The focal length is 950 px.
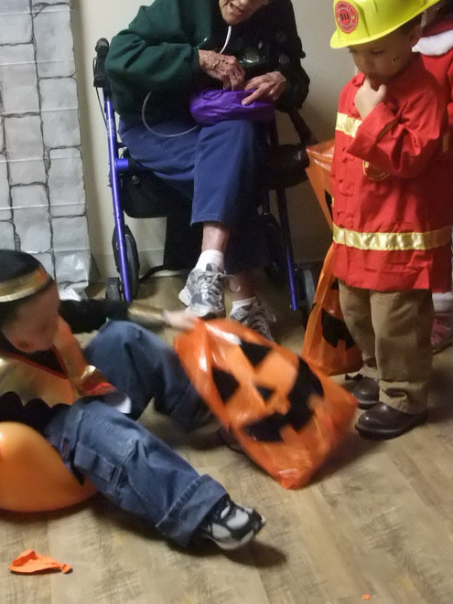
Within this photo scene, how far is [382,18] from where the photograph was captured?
1902mm

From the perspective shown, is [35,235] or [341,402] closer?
[341,402]

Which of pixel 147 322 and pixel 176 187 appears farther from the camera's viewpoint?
pixel 176 187

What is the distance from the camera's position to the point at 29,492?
6.13 ft

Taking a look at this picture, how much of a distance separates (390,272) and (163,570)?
0.81 m

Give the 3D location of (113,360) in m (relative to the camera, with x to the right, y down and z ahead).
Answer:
(-0.25, 0.13, 2.12)

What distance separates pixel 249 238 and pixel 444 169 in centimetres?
74

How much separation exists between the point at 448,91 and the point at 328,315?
2.04 feet

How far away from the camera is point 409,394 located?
220cm

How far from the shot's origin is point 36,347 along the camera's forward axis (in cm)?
185

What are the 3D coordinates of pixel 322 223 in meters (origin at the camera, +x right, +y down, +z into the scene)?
(0.35, -0.29, 3.52)

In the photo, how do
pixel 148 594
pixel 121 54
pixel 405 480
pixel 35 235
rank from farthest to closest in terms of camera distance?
pixel 35 235, pixel 121 54, pixel 405 480, pixel 148 594

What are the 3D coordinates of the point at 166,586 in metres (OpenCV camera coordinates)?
(-0.11, 0.50, 1.66)

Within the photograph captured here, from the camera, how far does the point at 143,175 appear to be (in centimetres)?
286

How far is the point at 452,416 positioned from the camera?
7.49 feet

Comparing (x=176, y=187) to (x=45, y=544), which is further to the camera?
(x=176, y=187)

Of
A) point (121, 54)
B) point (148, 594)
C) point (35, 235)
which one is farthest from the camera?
point (35, 235)

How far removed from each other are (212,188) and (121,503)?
1.07 metres

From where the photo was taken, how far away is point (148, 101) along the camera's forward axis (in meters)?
2.75

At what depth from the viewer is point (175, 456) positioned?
1831mm

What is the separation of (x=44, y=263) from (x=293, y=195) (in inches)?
36.8

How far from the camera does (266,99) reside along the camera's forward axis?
2718mm

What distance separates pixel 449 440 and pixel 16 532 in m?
0.97
